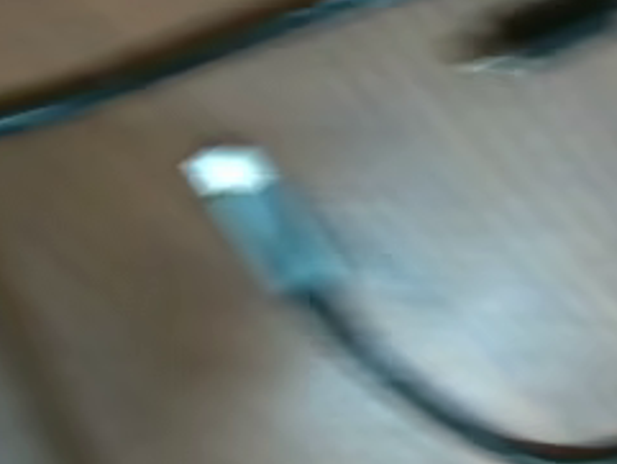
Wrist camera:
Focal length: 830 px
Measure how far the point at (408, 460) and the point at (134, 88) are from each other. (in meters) Looks like 0.089 meters.
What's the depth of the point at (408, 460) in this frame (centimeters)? Roughly 16.5 centimeters from the viewpoint.
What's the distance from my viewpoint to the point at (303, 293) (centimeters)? I'd estimate 15.8 centimeters.
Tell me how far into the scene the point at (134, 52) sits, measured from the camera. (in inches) About 5.8 inches.
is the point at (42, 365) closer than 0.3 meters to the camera Yes
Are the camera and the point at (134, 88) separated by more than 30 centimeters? No
